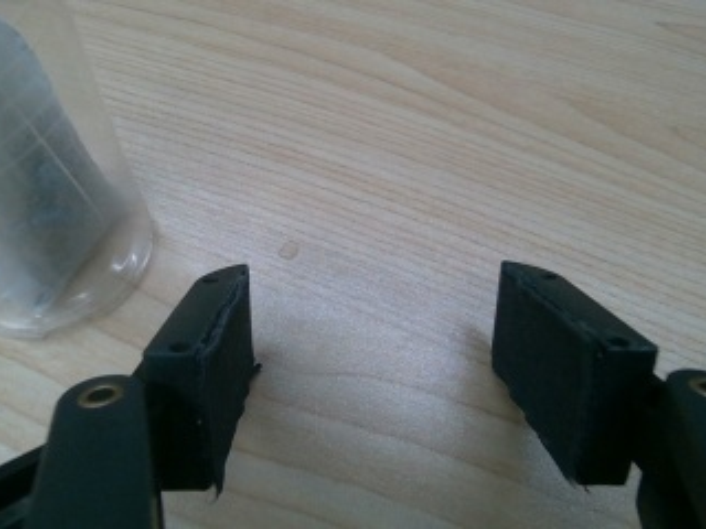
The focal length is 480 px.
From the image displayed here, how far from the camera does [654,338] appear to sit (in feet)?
0.371

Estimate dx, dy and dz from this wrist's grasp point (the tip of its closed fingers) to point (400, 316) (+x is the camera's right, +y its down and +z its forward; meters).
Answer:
(0.007, 0.006, 0.001)

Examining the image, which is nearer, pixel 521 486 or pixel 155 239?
pixel 521 486

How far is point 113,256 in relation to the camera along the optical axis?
0.118 meters

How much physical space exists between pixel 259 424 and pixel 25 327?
60 mm

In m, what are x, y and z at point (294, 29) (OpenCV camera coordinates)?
(-0.021, -0.085, 0.171)

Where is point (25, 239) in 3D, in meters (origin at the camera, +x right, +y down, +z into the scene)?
(-0.069, -0.005, 0.097)

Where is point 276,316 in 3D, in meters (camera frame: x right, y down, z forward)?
(-0.018, 0.012, 0.112)

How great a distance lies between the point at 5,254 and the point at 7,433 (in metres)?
0.037

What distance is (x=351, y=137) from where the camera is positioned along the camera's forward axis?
0.471 feet

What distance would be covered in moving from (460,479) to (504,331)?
0.101ft

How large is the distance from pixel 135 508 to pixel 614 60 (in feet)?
0.616

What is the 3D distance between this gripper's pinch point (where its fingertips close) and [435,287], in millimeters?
17

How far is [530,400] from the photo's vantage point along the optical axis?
0.270ft

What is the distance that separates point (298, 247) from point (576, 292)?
66mm

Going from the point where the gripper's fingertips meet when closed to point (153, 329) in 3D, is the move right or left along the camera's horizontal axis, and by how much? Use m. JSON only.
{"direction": "left", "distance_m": 0.050}

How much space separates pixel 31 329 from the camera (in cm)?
10.7

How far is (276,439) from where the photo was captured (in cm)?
9.8

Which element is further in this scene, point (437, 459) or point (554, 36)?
point (554, 36)

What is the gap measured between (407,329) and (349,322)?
0.044 feet

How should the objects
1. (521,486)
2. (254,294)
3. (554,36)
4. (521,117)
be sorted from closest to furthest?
1. (521,486)
2. (254,294)
3. (521,117)
4. (554,36)

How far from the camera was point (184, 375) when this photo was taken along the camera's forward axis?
6.2 centimetres

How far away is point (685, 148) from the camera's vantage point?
5.71 inches

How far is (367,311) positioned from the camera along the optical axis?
114 mm

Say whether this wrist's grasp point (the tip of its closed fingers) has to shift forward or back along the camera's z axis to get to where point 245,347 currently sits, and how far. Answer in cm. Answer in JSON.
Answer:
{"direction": "back", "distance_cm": 2.7}

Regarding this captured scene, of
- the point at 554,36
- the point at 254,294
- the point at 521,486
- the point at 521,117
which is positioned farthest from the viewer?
the point at 554,36

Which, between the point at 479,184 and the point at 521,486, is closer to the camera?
the point at 521,486
